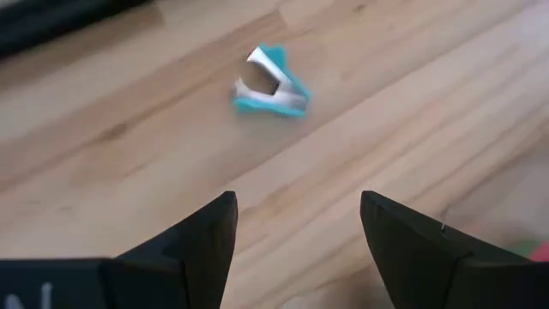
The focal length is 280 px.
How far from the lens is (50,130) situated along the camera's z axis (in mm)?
173

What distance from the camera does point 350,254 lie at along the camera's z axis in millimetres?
222

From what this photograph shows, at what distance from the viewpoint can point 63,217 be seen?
176 mm

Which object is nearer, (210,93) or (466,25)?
(210,93)

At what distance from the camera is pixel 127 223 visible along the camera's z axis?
7.26 inches

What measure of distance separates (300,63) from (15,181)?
0.667 feet

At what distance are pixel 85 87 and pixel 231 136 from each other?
98 mm

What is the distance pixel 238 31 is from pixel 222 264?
0.551 feet

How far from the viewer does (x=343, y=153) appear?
0.721 feet

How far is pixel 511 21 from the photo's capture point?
25.8cm

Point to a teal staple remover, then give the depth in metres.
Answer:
(290, 98), 0.198 metres

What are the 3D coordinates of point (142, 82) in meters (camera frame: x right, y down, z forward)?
(-0.090, -0.050, 0.185)

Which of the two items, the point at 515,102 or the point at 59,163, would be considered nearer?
the point at 59,163

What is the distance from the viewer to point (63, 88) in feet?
0.57

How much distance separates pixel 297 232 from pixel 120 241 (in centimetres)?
12.3

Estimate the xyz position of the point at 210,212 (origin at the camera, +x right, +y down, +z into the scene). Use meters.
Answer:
(-0.020, 0.017, 0.085)

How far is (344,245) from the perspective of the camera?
22.1cm

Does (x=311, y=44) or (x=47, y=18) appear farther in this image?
(x=311, y=44)
